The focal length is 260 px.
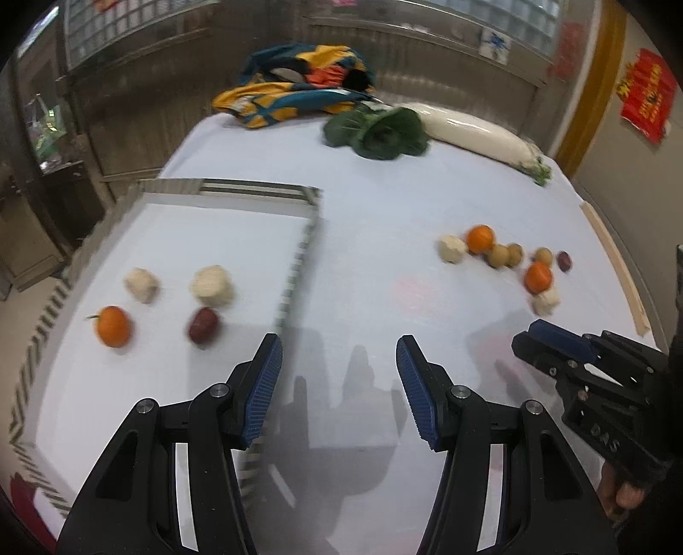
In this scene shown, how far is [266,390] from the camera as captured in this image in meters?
0.091

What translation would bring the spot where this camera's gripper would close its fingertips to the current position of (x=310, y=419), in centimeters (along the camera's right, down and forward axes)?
(-1.7, 5.2, 1.5)

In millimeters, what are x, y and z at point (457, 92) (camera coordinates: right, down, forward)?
(298, -465, 485)

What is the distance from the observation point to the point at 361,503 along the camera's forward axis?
0.374ft

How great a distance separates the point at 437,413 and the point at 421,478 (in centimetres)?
10.3

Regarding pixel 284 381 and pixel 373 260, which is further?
pixel 373 260

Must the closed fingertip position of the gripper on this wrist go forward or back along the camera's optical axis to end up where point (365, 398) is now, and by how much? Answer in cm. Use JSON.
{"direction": "forward", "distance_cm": 2.6}

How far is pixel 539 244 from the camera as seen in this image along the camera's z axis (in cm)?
27.1

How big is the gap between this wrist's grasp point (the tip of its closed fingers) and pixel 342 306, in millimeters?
68

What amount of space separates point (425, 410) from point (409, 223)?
0.707ft

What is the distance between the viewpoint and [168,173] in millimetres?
309

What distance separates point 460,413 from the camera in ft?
0.219

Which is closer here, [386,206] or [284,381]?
[284,381]

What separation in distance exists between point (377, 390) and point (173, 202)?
0.923 feet

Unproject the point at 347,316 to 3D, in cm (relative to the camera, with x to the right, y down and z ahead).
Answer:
(0.7, 2.8, 19.2)

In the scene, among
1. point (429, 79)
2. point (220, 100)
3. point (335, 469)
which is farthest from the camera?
point (429, 79)

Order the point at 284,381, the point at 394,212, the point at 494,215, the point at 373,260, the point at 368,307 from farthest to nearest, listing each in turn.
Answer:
the point at 494,215
the point at 394,212
the point at 373,260
the point at 368,307
the point at 284,381

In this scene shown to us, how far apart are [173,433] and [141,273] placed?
0.158 meters

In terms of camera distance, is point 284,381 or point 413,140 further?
point 413,140

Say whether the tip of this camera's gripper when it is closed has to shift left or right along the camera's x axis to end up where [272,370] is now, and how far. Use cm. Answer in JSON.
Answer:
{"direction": "left", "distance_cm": 2.7}

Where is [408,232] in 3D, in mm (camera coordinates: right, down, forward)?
(70, -46, 252)

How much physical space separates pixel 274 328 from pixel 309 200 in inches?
4.76

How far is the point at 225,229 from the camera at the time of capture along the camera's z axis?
0.233m

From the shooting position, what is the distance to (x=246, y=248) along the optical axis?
0.221 m

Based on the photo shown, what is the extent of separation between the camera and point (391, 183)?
303 mm

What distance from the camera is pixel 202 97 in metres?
0.512

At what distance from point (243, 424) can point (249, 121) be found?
1.480 ft
